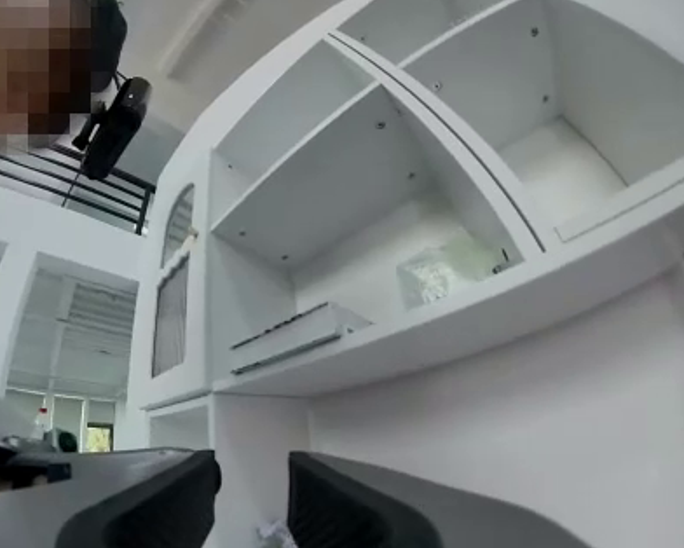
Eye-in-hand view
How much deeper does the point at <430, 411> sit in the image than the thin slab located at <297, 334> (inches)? about 5.0in
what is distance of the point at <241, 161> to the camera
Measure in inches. about 26.5in
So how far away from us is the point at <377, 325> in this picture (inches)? about 9.3in
